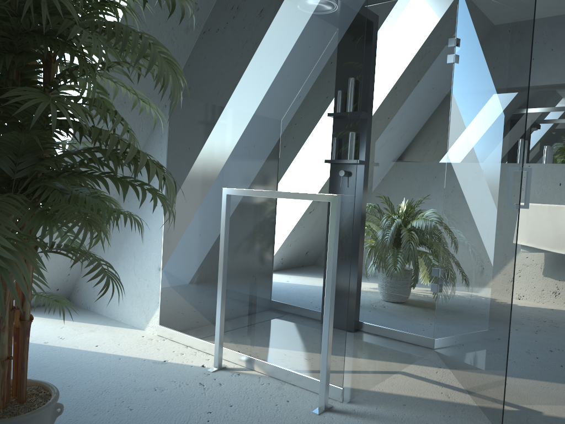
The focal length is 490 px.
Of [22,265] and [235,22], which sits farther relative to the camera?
[235,22]

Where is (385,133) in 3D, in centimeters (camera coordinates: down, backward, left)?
(-48, -301, -63)

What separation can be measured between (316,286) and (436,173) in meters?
1.15

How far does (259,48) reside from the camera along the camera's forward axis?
232cm

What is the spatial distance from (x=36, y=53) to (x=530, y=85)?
14.0 feet

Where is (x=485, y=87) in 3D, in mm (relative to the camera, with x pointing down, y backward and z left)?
(-562, -2209, -918)

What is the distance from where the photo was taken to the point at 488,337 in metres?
2.00

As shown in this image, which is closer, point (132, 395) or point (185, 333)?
point (132, 395)

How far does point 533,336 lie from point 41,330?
3.05 m

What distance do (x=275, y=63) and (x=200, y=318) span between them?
1346mm

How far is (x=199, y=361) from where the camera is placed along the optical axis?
7.91 ft

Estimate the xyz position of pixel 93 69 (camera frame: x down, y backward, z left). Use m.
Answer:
(-0.36, -1.22, 0.47)

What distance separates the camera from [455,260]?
2.51m

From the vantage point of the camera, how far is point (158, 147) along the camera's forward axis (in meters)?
2.79

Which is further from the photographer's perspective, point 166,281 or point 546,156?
point 546,156

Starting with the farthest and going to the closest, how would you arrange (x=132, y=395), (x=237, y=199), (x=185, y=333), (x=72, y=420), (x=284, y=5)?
(x=185, y=333)
(x=237, y=199)
(x=284, y=5)
(x=132, y=395)
(x=72, y=420)

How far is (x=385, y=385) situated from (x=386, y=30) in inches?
81.1

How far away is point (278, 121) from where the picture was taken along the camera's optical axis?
2245 millimetres

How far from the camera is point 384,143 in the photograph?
9.88 feet

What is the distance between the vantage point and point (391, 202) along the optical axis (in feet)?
9.80

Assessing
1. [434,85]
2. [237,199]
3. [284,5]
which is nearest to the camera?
[284,5]

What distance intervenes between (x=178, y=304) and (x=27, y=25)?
5.90 ft

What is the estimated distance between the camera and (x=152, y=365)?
91.5 inches
